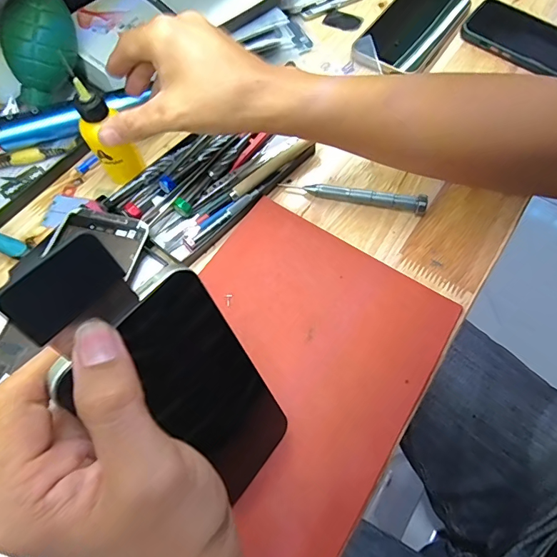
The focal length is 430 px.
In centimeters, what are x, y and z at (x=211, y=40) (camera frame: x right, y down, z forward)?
(-4.6, -16.4, 29.1)

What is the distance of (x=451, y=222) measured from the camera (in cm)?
37.2

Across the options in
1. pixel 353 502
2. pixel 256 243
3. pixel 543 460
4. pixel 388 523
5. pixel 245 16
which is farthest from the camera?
pixel 388 523

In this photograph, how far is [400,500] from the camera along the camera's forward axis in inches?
35.49

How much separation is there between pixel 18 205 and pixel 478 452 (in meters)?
0.501

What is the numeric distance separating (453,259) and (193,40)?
261 millimetres

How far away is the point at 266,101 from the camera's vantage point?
0.955ft

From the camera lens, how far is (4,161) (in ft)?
1.370

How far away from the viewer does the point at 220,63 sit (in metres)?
0.290

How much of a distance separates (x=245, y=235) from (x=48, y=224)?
7.10 inches

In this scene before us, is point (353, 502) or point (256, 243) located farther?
point (256, 243)

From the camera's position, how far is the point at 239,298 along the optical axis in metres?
0.343

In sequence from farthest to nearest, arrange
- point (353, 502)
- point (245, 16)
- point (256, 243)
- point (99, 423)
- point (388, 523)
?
point (388, 523) > point (245, 16) > point (256, 243) > point (353, 502) > point (99, 423)

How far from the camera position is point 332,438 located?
0.298 m

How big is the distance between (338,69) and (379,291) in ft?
0.865

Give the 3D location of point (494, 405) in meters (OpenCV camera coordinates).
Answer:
(0.217, 0.126, 0.422)

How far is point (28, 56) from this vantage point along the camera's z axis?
0.384 meters

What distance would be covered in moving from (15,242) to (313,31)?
0.386m

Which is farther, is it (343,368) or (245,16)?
(245,16)

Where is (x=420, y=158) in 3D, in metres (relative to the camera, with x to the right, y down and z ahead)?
(0.106, -0.090, 0.310)

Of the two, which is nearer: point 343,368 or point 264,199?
point 343,368

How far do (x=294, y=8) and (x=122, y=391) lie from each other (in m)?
0.498

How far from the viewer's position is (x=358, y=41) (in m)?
0.458
